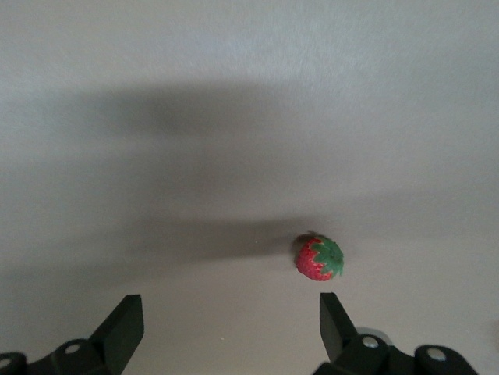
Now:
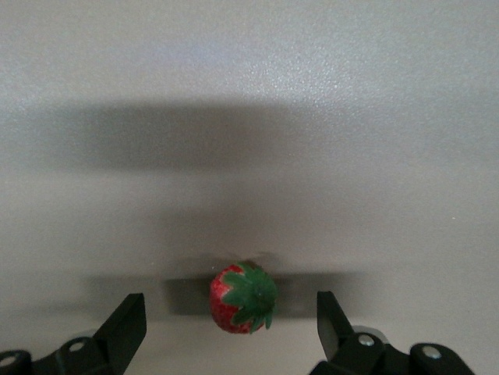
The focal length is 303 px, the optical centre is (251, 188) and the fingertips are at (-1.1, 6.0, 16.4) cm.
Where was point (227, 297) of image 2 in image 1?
[316, 259]
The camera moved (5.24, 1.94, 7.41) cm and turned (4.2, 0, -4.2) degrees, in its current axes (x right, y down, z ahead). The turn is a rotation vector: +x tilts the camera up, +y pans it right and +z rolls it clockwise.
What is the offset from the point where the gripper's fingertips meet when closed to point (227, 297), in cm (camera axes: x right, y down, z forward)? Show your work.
Match in image 1: (316, 259)
Lens distortion: small
Without the rotation = (316, 259) rotated by (-4.2, 0, 4.2) degrees = (311, 288)
Disparity in x = 311 - 227 = 84 px
Pixels from centre = 311 - 251 = 60 px
Depth = (focal length * move right - pixels from centre * move ahead) / disparity = (303 * 5.24 - 60 * 7.41) / 84 = (1587.72 - 444.6) / 84 = 1143.12 / 84 = 13.6 cm
Right of the camera = (x - centre x) * depth / focal length = (227 - 251) * 13.6 / 303 = -1.1 cm
Down from the camera = (y - centre y) * depth / focal length = (297 - 188) * 13.6 / 303 = 4.9 cm
Offset = (right, down, depth) - fingertips = (-1.1, 4.9, 13.6) - (-1.1, 6.0, 16.4) = (0.0, -1.1, -2.8) cm
Between the fingers? maybe
